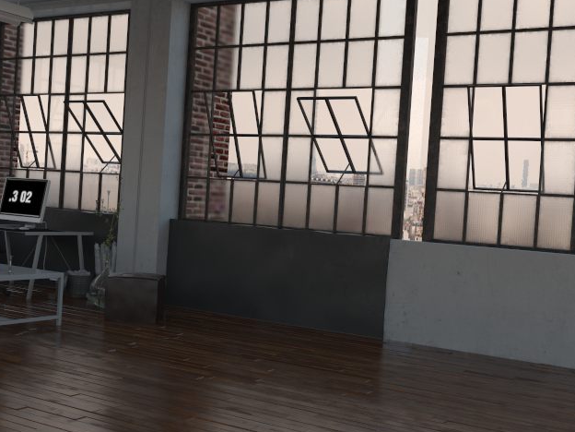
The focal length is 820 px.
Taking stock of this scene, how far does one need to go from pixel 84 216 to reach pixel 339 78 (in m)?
3.43

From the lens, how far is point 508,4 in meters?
6.84

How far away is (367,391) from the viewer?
512cm

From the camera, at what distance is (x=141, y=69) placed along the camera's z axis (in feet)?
28.2

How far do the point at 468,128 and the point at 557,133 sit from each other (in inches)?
29.6

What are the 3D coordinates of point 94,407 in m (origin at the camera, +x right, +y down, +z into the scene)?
(-1.03, 1.02, 4.36)

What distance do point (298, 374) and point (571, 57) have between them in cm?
338

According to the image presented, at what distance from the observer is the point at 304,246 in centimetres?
767

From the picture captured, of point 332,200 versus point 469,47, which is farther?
point 332,200

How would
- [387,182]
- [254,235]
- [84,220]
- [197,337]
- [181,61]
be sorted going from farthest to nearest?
1. [84,220]
2. [181,61]
3. [254,235]
4. [387,182]
5. [197,337]

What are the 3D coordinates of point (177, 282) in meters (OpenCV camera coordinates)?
(-1.14, 0.68, 8.48)

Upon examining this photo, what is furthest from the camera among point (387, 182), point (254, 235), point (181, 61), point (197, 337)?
point (181, 61)

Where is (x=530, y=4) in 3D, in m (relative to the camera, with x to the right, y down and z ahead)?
(2.01, -1.75, 6.74)

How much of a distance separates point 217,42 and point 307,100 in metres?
1.49

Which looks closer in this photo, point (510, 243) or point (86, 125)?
point (510, 243)

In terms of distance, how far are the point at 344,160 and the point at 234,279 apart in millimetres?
1595

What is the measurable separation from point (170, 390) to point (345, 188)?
3289 millimetres

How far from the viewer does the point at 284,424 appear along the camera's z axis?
426 cm

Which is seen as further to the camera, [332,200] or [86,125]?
[86,125]

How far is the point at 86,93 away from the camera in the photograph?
31.0ft

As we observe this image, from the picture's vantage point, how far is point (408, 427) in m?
4.34

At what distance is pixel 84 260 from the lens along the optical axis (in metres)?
9.21

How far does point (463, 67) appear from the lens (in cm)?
704
